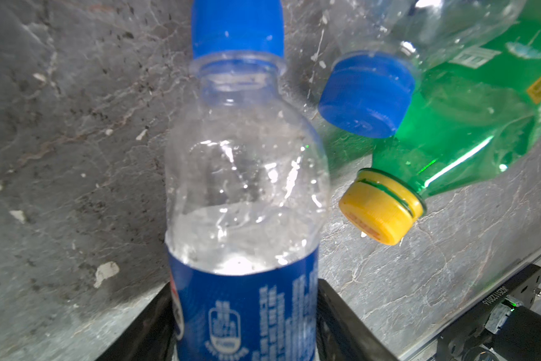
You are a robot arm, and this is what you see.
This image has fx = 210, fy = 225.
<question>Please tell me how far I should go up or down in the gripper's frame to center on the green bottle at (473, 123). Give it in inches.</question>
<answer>2.7 in up.</answer>
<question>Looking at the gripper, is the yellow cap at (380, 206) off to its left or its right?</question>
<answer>Right.</answer>
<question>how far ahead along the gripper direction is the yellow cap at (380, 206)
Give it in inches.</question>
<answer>Approx. 0.5 in.</answer>
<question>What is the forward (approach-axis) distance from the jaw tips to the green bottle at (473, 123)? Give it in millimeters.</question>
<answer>Approx. 20 mm.</answer>
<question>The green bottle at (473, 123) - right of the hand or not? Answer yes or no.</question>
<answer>Yes.</answer>
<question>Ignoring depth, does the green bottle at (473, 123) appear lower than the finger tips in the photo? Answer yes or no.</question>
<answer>No.</answer>
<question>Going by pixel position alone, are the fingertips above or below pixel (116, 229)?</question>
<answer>Below.</answer>
